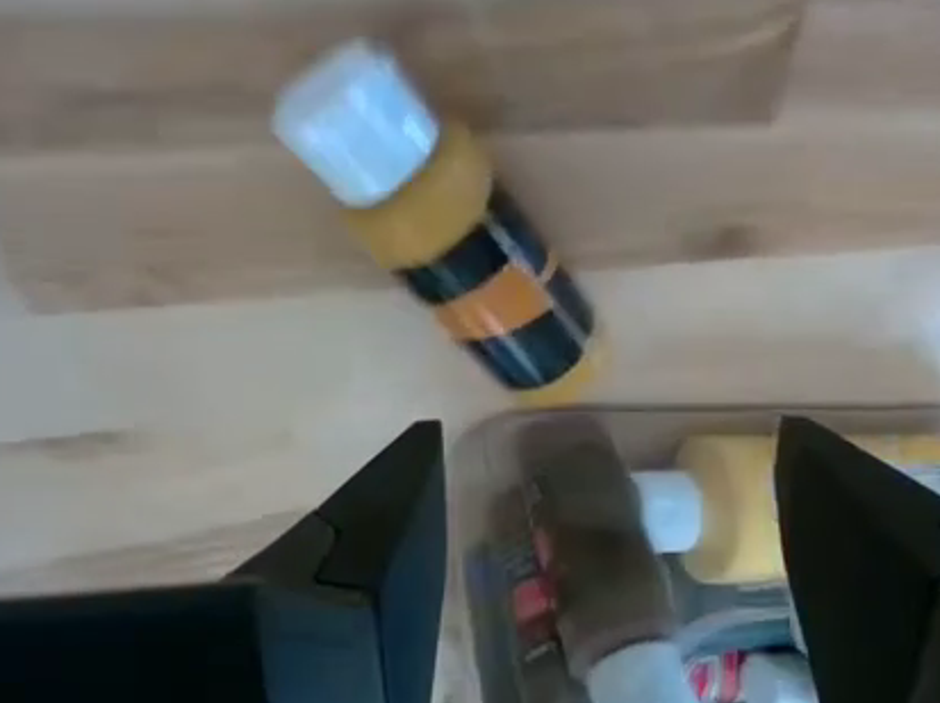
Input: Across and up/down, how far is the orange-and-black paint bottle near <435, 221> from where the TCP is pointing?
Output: Left by 1.3 inches, then up by 0.9 inches
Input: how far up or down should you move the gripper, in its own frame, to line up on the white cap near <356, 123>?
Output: Up by 1.7 inches
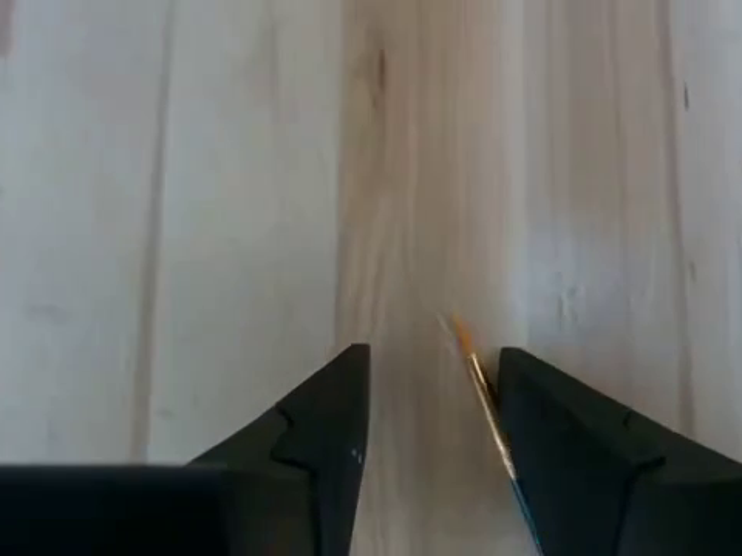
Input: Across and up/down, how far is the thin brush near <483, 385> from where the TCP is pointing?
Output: Right by 0.4 inches, then down by 0.2 inches
